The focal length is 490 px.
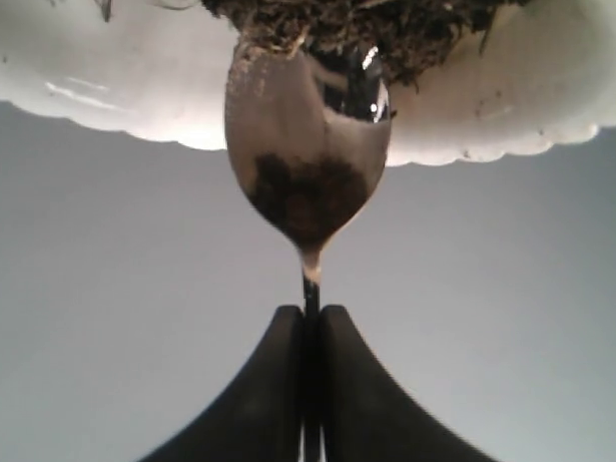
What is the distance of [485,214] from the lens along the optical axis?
61.9 centimetres

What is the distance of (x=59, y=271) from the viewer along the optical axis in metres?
0.56

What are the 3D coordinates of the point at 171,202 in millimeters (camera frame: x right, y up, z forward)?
(-159, 33, 574)

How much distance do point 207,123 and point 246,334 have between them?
476 mm

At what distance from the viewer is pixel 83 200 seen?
0.56 m

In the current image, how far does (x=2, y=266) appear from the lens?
1.821 feet

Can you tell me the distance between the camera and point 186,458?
6.1cm

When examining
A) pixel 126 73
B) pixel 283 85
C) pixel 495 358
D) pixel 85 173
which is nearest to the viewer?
pixel 283 85

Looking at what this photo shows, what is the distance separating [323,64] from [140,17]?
2.12 inches

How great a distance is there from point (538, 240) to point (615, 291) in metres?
0.12

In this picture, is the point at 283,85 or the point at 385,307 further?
the point at 385,307

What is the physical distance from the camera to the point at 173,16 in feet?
0.41

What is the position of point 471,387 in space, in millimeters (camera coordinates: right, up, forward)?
(201, -192, 623)

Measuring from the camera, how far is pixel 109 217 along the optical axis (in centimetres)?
56.7

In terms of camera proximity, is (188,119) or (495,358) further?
(495,358)

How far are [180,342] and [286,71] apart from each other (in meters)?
0.53

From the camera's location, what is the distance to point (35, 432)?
1.835 ft
